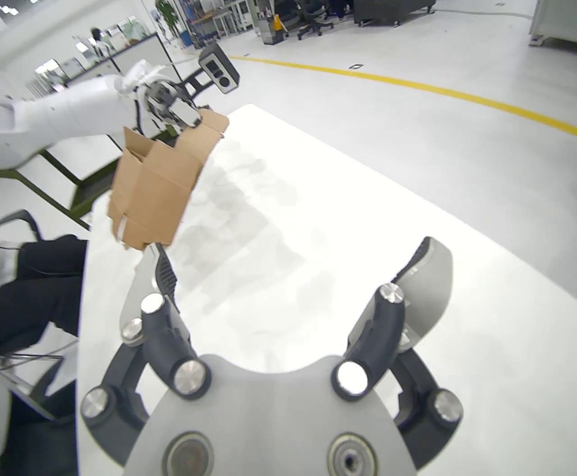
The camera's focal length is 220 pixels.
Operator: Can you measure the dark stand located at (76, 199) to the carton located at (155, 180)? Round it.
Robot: The distance of the dark stand located at (76, 199) from the carton located at (155, 180) is about 38in.
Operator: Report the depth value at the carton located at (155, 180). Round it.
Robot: In this image, the depth of the carton located at (155, 180) is roughly 10in.
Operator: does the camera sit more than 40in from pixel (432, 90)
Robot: yes
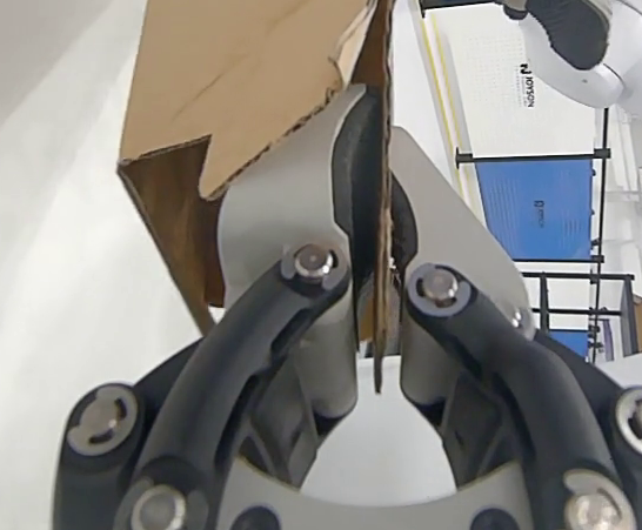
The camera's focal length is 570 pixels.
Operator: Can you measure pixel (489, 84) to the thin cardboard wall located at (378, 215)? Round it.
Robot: The distance of pixel (489, 84) from the thin cardboard wall located at (378, 215) is about 150in.
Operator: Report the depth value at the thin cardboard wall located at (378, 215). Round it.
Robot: In this image, the depth of the thin cardboard wall located at (378, 215) is roughly 4in.
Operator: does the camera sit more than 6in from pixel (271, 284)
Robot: no
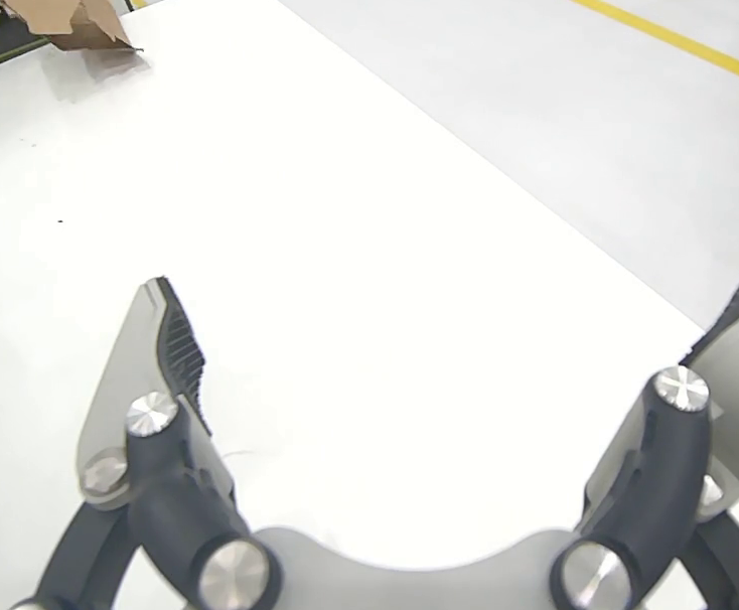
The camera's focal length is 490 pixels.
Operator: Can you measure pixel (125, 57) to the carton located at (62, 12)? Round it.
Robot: The distance of pixel (125, 57) from the carton located at (62, 12) is about 3in.
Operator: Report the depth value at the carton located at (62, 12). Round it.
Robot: In this image, the depth of the carton located at (62, 12) is roughly 22in.
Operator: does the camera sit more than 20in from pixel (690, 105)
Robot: yes
